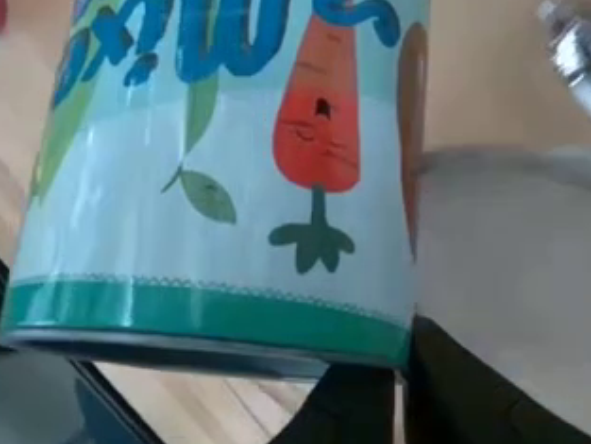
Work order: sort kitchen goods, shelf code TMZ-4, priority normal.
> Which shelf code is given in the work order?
The shelf code in the work order is TMZ-4.
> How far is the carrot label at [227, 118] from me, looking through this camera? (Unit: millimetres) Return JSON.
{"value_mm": 81}
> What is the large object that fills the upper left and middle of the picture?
an upside-down can
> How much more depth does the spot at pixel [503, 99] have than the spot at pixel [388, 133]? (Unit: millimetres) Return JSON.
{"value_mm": 113}
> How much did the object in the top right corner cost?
The photo can't tell us what that object cost.
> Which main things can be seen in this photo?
a decorated can, black gripper fingers, a shiny metallic object, a pale rounded object
